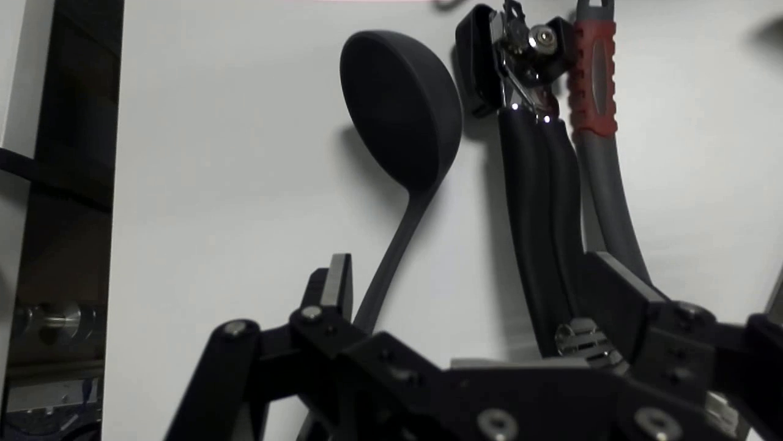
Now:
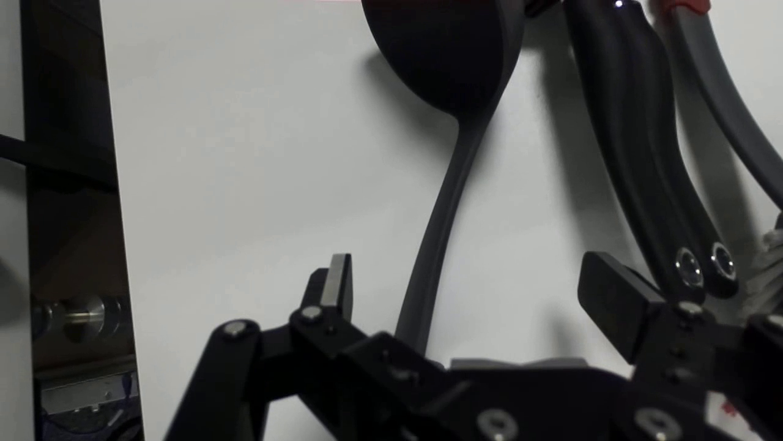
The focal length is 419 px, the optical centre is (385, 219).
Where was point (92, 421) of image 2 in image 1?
[42, 424]
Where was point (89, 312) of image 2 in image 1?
[65, 317]
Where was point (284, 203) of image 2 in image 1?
[256, 243]
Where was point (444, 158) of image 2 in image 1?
[393, 224]
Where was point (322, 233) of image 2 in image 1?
[285, 274]
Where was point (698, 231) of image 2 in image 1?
[582, 312]
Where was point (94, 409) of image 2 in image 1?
[48, 411]
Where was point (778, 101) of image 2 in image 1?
[662, 213]
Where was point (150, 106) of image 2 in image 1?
[152, 143]
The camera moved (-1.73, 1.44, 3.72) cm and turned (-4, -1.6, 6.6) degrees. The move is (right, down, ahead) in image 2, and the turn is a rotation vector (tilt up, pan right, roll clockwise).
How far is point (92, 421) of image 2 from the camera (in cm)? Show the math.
In image 1: (42, 424)
Lens distortion: small
Corrected for the turn = (42, 424) rotated by (4, 1.6, -6.6) degrees = (95, 420)
Parallax in x = 95 - 92 = 3 px, too small to triangulate
Depth by eye ≈ 67.7 cm
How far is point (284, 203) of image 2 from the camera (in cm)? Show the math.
In image 1: (256, 243)
Lens distortion: small
Corrected for the turn = (256, 243) rotated by (4, 1.6, -6.6) degrees = (271, 228)
Parallax in y = 228 - 203 = 25 px
Pixels from centre = 228 - 219 = 9 px
Depth = (focal length * move down - pixels from centre * move ahead) / parallax = (419 * 1.44 - 9 * 3.72) / 25 = (603.36 - 33.48) / 25 = 569.88 / 25 = 22.8 cm
